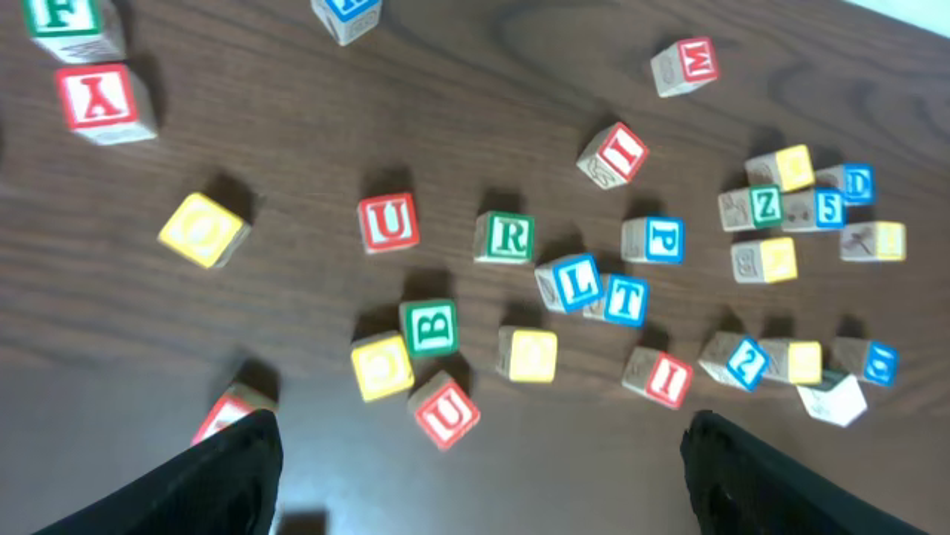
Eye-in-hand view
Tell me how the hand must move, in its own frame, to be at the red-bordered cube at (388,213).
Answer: Left by 2.0 in, down by 0.8 in, forward by 7.5 in.
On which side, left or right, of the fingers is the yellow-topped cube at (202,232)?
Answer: Left.
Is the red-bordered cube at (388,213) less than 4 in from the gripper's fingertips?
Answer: No.
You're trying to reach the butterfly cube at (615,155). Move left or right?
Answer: Right.
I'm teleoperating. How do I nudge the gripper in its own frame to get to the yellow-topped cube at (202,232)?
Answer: Left by 5.6 in, down by 0.8 in, forward by 6.3 in.
